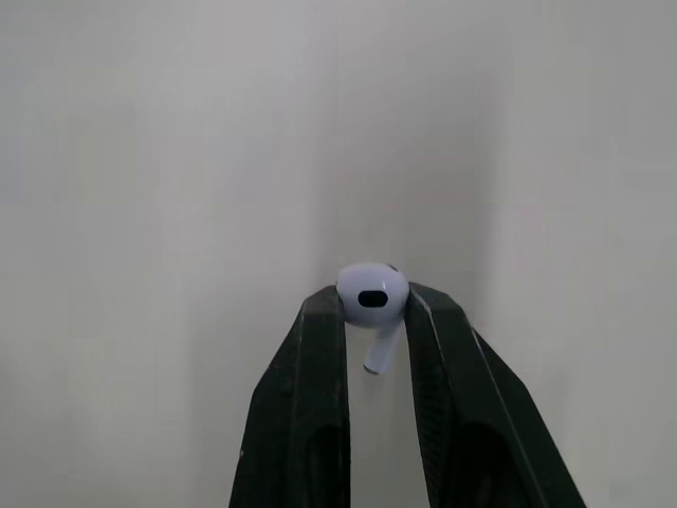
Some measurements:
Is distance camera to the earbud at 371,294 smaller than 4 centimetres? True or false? false
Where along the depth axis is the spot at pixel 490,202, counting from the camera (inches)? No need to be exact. 4 inches
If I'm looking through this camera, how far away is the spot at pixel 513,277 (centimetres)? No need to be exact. 11 centimetres
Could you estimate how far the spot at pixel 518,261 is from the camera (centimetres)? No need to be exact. 11 centimetres
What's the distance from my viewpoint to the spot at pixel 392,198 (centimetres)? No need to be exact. 11 centimetres
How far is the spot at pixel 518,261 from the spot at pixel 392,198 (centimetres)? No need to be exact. 4 centimetres
